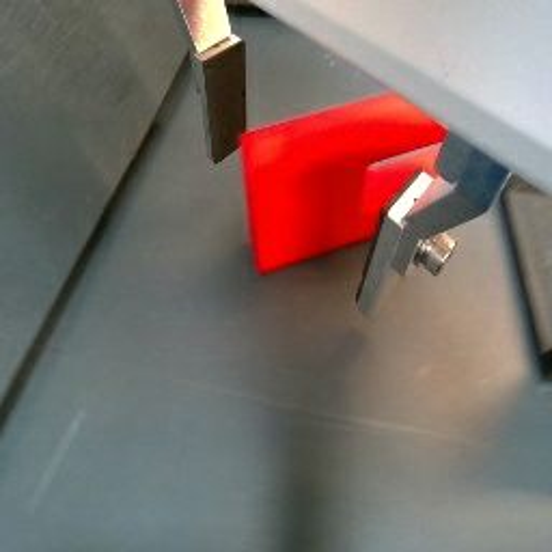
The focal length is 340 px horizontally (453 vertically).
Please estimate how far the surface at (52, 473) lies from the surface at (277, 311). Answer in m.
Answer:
About 0.100 m.
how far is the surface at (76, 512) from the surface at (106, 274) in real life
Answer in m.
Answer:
About 0.081 m.
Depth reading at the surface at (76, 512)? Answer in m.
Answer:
About 0.119 m.
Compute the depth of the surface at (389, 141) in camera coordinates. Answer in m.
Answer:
About 0.135 m.
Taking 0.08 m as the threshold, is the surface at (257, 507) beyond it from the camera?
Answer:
Yes.
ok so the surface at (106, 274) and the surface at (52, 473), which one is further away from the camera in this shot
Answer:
The surface at (106, 274).
